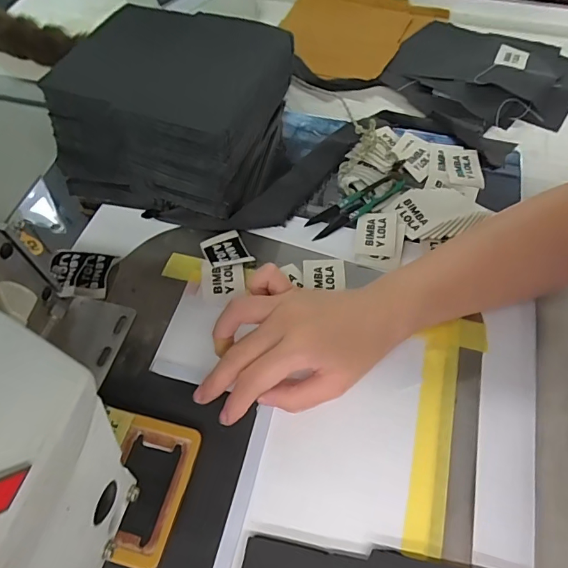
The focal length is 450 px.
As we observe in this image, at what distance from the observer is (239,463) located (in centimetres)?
31.3

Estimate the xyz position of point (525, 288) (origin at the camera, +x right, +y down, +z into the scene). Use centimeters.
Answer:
(18.9, 0.3, 34.6)

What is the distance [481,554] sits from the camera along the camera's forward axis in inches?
10.58

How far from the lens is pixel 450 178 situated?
0.429 meters

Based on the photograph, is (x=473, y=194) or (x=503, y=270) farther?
(x=473, y=194)

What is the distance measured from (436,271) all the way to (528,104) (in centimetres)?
30.8

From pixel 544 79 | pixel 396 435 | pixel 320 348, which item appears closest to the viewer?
pixel 320 348

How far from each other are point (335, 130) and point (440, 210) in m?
0.151

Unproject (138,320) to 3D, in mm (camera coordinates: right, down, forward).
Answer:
(-115, 29, 356)

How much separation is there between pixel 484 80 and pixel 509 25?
177mm

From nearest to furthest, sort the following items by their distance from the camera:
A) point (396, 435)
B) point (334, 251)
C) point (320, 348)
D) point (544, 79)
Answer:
point (320, 348) → point (396, 435) → point (334, 251) → point (544, 79)

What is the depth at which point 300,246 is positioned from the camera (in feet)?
1.286

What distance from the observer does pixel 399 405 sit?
31.9cm

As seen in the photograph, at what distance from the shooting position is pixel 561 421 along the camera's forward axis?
32.9 cm

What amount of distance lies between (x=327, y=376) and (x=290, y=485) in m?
0.078

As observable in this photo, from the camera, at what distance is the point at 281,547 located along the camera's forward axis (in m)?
0.270

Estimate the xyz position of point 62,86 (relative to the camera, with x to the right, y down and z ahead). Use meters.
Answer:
(-0.174, -0.155, 0.358)

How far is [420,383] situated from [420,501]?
7.9 centimetres

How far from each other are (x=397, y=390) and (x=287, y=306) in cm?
10.5

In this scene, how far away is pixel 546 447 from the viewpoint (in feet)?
1.047

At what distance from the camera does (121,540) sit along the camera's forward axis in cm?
26.0

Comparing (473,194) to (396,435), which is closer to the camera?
(396,435)
